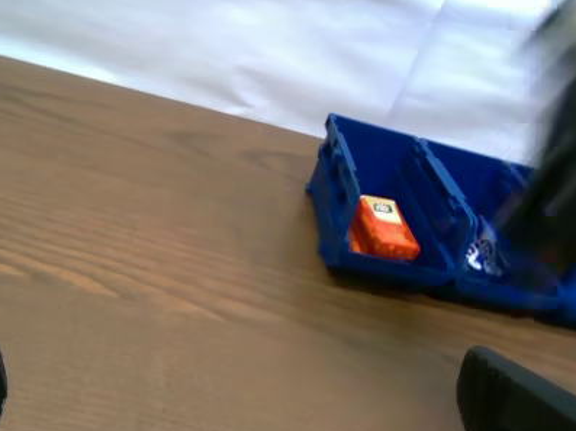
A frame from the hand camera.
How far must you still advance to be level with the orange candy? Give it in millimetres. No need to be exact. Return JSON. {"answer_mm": 280}
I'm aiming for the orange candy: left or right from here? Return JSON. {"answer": "right"}
